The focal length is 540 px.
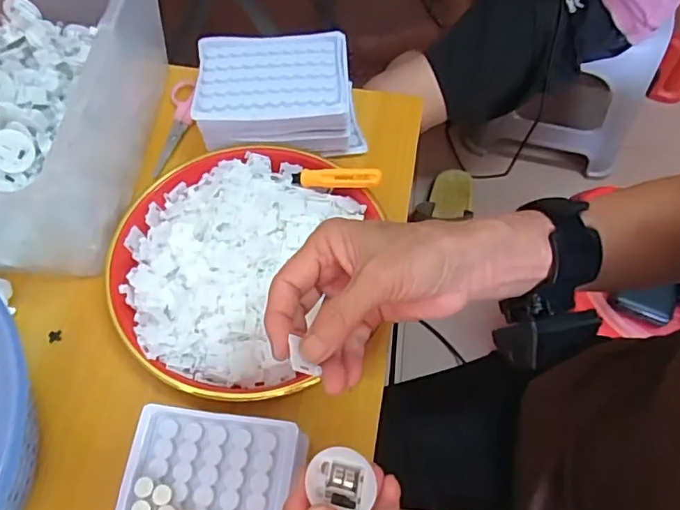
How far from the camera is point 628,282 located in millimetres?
355

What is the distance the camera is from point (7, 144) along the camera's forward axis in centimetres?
42.5

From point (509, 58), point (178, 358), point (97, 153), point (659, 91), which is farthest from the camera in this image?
point (659, 91)

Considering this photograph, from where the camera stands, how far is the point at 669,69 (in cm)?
113.0

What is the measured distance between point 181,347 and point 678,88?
121.9cm

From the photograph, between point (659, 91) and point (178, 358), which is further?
point (659, 91)

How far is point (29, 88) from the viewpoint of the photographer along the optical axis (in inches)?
18.28

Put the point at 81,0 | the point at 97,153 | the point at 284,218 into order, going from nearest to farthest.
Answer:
the point at 284,218, the point at 97,153, the point at 81,0

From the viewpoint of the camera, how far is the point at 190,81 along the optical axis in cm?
54.8

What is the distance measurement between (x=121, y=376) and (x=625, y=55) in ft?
2.87

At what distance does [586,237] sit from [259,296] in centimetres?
22.4

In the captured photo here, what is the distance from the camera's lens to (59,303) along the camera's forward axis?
429 millimetres

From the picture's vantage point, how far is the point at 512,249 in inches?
11.63

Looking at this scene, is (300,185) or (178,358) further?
(300,185)

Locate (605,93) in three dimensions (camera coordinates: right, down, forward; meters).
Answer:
(0.459, -0.279, 0.952)

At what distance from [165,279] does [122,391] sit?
96mm

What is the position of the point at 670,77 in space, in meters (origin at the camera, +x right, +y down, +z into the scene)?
(0.688, -0.369, 1.145)

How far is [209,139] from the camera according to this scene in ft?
1.55

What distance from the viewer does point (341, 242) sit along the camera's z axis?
29.0 cm

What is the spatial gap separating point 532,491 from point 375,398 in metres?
0.12

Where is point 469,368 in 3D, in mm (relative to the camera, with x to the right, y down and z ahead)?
(125, 110, 515)

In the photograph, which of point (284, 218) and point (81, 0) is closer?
point (284, 218)

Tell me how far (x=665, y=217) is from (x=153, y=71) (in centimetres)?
45.9
